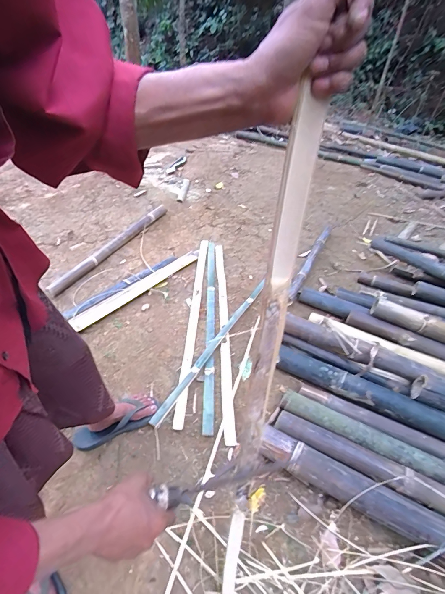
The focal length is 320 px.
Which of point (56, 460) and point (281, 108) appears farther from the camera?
point (56, 460)

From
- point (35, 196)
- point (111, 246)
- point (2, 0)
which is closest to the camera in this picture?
point (2, 0)

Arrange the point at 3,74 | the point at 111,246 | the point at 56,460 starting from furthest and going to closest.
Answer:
the point at 111,246 → the point at 56,460 → the point at 3,74

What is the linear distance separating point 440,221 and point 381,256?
818 millimetres

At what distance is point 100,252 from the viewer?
63.13 inches

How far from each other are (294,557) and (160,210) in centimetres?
171.3

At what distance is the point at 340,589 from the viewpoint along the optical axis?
0.746 m

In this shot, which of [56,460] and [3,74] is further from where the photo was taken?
[56,460]

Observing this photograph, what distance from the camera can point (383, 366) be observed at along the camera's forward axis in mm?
1118

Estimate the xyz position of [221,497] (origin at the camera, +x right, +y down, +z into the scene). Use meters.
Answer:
(-0.003, 0.559, 0.882)

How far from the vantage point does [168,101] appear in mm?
282

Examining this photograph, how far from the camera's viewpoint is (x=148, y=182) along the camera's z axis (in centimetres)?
213.6

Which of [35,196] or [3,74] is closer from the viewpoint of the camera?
[3,74]

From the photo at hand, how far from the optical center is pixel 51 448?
0.633 m

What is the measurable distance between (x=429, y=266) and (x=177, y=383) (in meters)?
1.392

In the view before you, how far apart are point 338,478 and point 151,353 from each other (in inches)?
29.65

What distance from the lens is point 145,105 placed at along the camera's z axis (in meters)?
0.287

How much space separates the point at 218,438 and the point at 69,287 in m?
0.953

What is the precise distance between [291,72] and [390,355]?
1112 mm

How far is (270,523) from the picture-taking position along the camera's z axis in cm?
84.6

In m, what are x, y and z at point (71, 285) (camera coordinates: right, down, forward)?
(-0.692, -0.051, 1.445)

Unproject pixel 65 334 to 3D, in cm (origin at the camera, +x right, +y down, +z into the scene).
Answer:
(-30.9, 7.3, 62.4)

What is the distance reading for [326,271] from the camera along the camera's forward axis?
5.497ft
